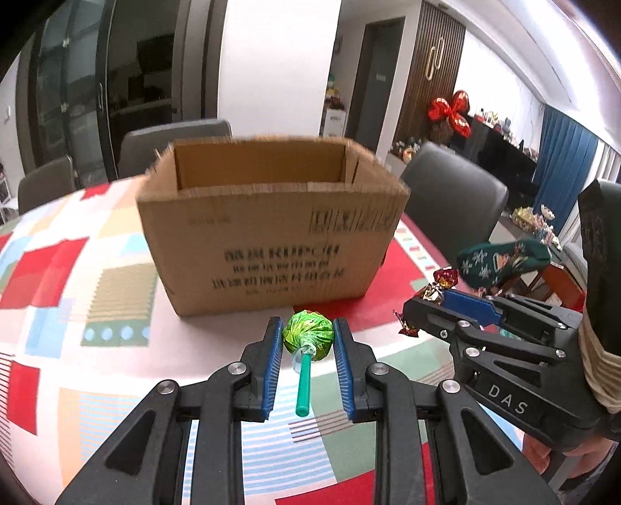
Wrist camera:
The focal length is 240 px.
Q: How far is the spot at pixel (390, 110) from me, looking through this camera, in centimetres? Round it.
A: 212 cm
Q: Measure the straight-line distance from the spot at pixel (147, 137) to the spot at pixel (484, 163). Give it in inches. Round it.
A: 147 in
